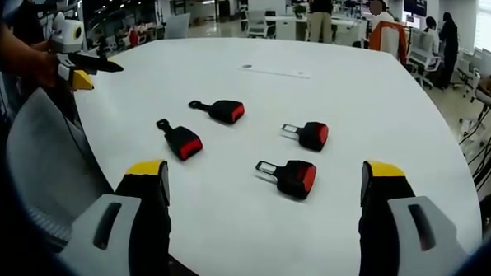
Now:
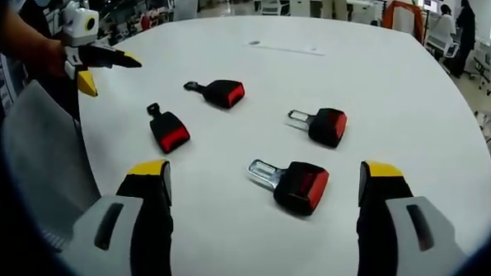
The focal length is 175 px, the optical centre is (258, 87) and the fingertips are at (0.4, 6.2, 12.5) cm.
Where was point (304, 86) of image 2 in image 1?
[293, 105]
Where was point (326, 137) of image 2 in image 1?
[312, 143]
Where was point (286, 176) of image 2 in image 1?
[285, 171]
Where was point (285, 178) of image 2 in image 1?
[284, 172]
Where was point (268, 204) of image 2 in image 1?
[273, 193]
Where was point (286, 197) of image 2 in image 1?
[286, 184]
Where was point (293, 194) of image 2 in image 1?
[292, 181]
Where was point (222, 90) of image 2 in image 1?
[225, 108]
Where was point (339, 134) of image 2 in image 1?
[322, 141]
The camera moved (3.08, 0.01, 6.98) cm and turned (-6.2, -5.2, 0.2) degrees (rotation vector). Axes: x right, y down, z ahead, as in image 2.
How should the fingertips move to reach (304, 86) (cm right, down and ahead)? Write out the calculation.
Match in image 1: (293, 105)
Lens distortion: small
Without the rotation = (293, 105) rotated by (6.2, 5.2, -0.2) degrees = (310, 86)
Shift in x = 310 - 304 = 6 px, too small to triangulate
Estimated depth ≈ 35.7 cm
Right of the camera ≈ 9.6 cm
Down from the camera ≈ -0.2 cm
From the fingertips = (right, down, depth) - fingertips = (9.6, -0.2, 35.7) - (0.4, 6.2, 12.5) = (9.2, -6.4, 23.2) cm
Between the fingers? no
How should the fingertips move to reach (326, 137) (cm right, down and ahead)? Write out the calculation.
Match in image 1: (312, 143)
Lens distortion: too large to triangulate
Estimated depth ≈ 21.6 cm
Right of the camera ≈ 9.1 cm
Down from the camera ≈ 6.6 cm
From the fingertips = (right, down, depth) - fingertips = (9.1, 6.6, 21.6) - (0.4, 6.2, 12.5) = (8.7, 0.4, 9.1) cm
Between the fingers? no
